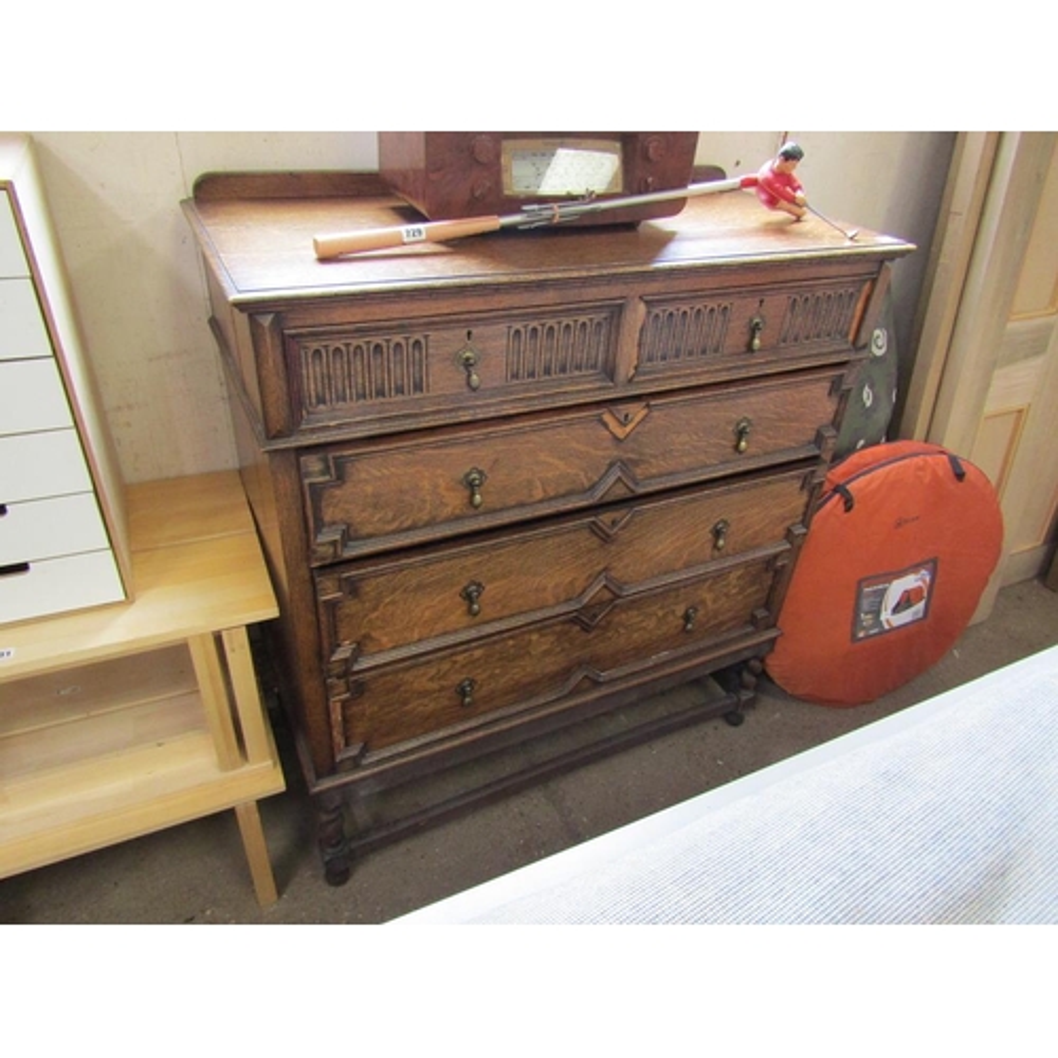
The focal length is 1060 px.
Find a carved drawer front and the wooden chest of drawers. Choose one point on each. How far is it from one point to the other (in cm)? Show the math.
Carved drawer front: pixel (555, 464), depth ~ 181.6 cm
Wooden chest of drawers: pixel (521, 466), depth ~ 178.5 cm
Gap across the image ~ 5.8 cm
Depth gap = 181.6 - 178.5 = 3.1 cm
Total distance = sqrt(gap across the image**2 + depth gap**2) = sqrt(5.8**2 + 3.1**2) = 6.6 cm
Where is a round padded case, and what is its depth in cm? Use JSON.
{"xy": [885, 572], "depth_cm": 243.7}
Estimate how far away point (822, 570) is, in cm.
237.8
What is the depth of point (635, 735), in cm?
241.4
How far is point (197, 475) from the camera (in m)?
2.15
